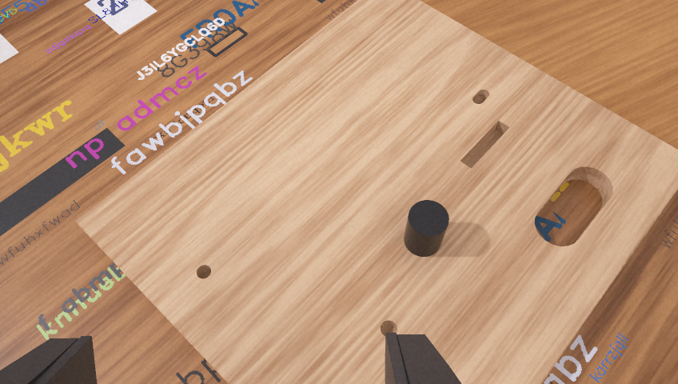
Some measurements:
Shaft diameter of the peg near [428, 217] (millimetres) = 14
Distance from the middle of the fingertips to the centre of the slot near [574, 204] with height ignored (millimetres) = 137
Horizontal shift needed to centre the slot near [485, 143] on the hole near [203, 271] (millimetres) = 126
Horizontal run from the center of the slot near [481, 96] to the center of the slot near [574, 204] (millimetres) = 63
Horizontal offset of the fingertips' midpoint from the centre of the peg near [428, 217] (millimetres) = 81
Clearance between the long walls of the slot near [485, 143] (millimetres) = 6
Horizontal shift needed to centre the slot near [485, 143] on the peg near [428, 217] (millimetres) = 53
